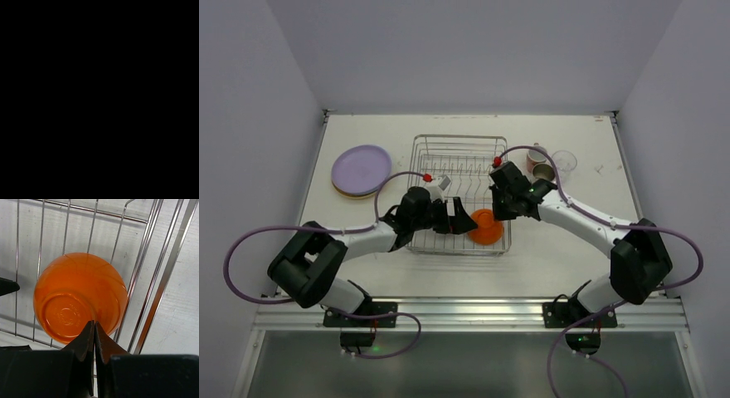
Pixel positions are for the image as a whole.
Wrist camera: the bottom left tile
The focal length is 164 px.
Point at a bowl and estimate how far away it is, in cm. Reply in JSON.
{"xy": [76, 296], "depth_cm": 15.1}
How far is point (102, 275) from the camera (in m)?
0.163
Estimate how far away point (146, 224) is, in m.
0.191
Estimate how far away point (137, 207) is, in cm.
18.7
